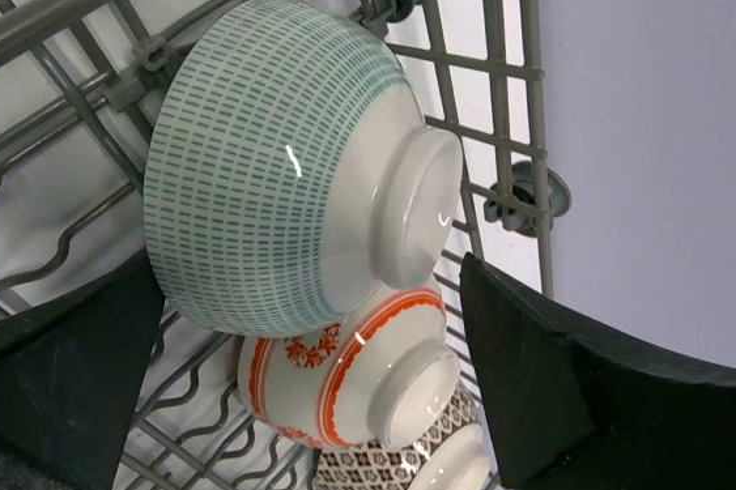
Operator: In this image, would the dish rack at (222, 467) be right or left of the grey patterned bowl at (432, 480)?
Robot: Left.
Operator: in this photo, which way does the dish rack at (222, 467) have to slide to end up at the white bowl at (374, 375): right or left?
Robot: Right.
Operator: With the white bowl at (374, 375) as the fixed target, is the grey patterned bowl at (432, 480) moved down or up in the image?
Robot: Up.
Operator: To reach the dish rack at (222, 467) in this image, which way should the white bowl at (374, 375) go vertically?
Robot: Down.
